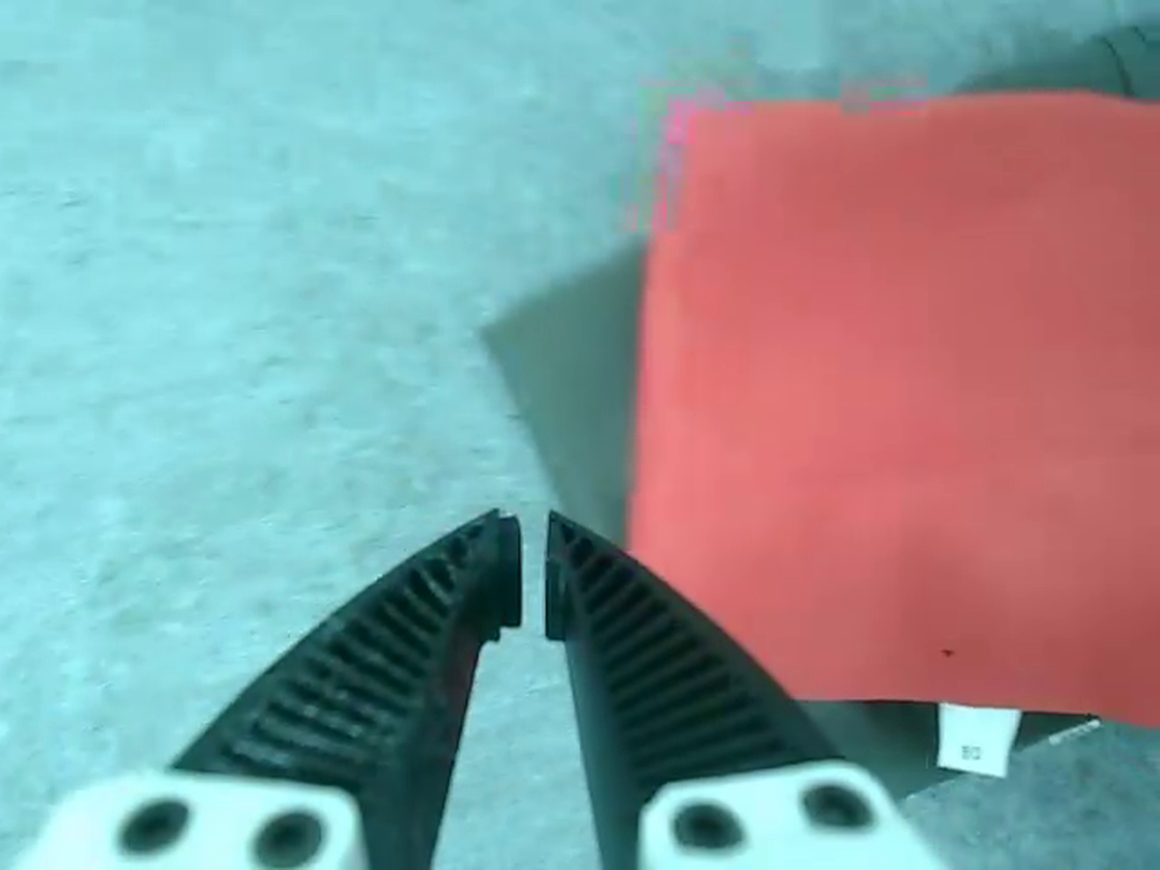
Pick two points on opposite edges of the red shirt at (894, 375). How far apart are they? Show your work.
Actual size: about 13.1 cm
Opposite edges: (894, 109), (894, 698)
Size in the image = 698 - 109 = 589 px
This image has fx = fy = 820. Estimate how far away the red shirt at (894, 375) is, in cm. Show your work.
Distance = focal length * actual size / size in the image = 820 * 13.1 / 589 = 18.2 cm
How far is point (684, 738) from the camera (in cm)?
8.9
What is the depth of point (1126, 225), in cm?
17.7
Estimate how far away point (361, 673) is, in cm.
9.6
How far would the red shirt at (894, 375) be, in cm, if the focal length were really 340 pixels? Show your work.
Distance = focal length * actual size / size in the image = 340 * 13.1 / 589 = 7.6 cm
